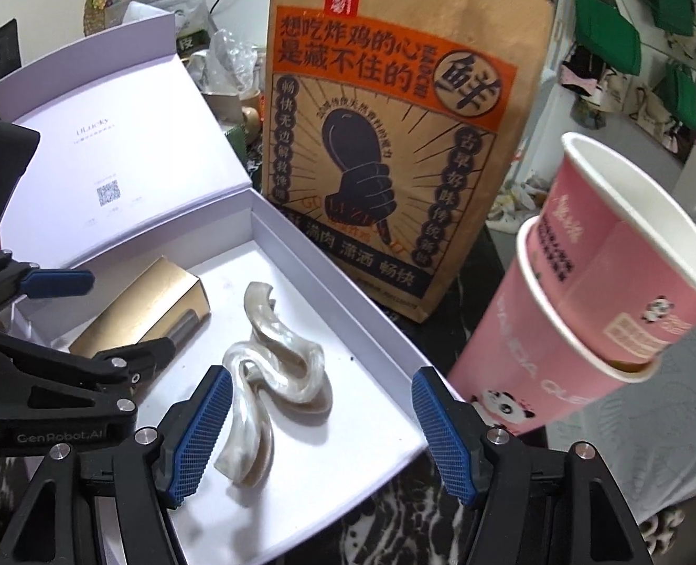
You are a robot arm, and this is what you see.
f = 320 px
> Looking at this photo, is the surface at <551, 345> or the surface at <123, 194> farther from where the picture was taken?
the surface at <123, 194>
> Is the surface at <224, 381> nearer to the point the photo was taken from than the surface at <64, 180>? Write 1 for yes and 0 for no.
1
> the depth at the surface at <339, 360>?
21.3 cm
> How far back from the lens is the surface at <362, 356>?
20.8 cm
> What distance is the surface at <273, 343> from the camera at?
18.0 cm
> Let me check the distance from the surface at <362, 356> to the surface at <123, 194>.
21.5 cm
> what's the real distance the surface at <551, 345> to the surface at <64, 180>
32.9 cm
